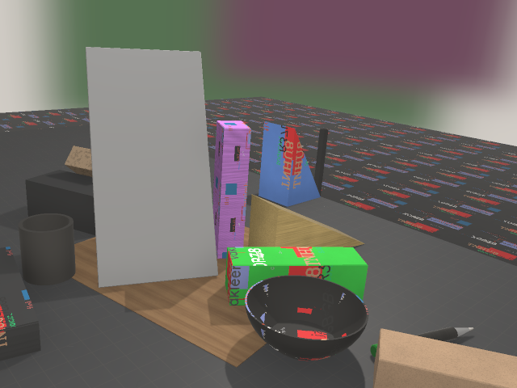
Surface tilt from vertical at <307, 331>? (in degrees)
90

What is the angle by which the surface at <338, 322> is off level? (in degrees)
47

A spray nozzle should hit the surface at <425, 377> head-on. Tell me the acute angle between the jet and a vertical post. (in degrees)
90

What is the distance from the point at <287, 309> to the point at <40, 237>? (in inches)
9.5

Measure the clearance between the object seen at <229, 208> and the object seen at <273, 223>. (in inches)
0.5

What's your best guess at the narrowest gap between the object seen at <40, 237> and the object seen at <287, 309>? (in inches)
7.5

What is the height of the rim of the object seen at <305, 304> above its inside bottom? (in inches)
1.3

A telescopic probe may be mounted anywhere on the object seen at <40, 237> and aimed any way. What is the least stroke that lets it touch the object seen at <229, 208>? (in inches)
6.1

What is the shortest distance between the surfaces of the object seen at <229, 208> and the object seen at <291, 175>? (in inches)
6.5

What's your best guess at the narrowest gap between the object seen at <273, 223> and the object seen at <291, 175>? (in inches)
4.0

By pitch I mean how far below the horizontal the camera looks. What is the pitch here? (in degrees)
18

